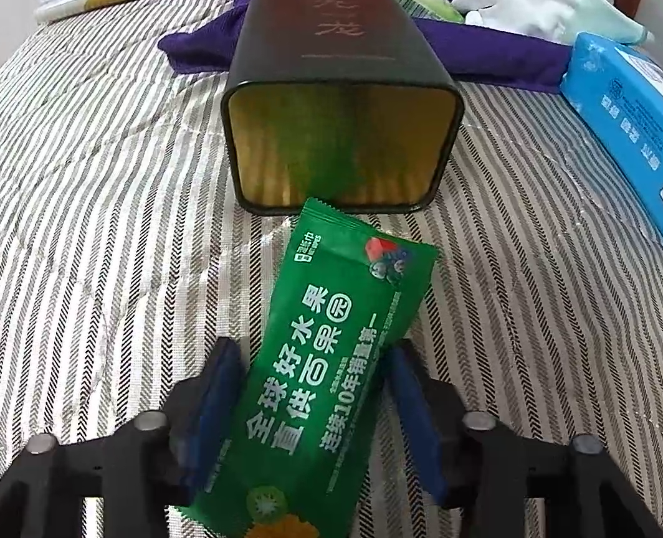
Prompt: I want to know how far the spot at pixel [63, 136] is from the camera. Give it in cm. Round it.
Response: It's roughly 18 centimetres from the lens.

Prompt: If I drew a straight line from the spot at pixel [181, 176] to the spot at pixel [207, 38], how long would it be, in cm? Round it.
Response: ~10 centimetres

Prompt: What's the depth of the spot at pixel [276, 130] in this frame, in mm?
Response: The spot at pixel [276, 130] sits about 119 millimetres away.

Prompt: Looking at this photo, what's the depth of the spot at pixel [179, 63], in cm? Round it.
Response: 21 centimetres from the camera.

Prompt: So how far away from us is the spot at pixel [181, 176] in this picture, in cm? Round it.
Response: Roughly 17 centimetres from the viewpoint.

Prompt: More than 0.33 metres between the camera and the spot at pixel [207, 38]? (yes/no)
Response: no

